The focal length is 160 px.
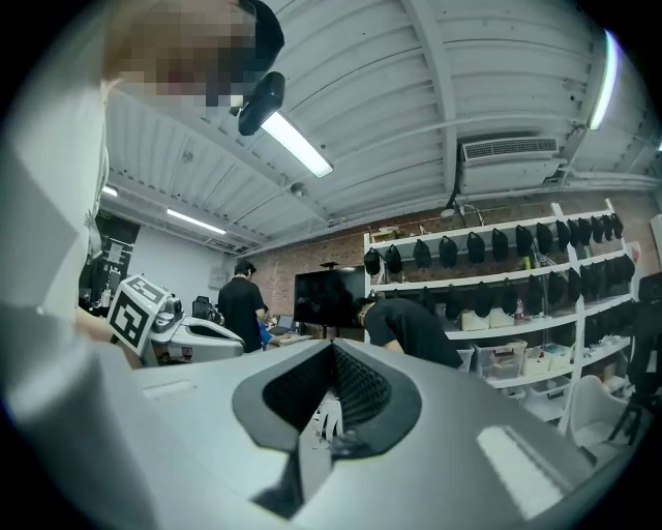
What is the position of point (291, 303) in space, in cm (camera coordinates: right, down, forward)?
(-79.2, 76.9, 284.7)

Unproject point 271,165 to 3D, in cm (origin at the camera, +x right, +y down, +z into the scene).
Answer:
(-77.5, -123.7, 170.5)

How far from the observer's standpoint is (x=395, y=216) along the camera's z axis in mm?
2120

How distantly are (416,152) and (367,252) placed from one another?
127.5 centimetres

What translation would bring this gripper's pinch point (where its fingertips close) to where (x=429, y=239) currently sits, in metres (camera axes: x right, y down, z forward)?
(0.831, -0.254, 1.093)

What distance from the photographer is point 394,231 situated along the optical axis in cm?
149.4

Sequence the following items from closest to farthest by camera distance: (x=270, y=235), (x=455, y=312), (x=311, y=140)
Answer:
(x=455, y=312), (x=311, y=140), (x=270, y=235)

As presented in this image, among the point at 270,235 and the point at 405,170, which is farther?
the point at 270,235

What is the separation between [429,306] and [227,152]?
94.68 inches

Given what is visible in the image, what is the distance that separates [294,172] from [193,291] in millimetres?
4186

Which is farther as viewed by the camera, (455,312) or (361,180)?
(361,180)

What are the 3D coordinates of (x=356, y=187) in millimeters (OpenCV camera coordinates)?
(334, -1081, 2098)

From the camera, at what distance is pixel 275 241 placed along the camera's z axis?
11.762 feet

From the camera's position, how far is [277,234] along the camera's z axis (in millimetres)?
3664

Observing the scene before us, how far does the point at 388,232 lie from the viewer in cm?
147.9

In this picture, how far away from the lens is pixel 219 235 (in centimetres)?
349.0

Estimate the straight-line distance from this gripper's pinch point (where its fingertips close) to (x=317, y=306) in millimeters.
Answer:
1972

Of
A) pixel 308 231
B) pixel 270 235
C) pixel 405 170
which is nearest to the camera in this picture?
pixel 405 170

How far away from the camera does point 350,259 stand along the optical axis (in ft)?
7.802

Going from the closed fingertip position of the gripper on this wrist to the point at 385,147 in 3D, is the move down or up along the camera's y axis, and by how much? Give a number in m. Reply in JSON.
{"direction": "up", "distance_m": 1.309}

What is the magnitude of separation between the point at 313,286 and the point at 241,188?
1.886m

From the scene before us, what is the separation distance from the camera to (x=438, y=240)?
120.3cm

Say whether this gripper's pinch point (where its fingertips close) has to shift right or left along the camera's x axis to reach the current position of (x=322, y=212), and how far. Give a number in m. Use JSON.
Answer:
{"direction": "left", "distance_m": 0.178}

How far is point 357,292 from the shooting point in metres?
1.710

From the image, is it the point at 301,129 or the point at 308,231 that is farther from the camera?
the point at 308,231

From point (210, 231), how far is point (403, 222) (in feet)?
13.943

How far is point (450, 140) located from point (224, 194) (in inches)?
122.89
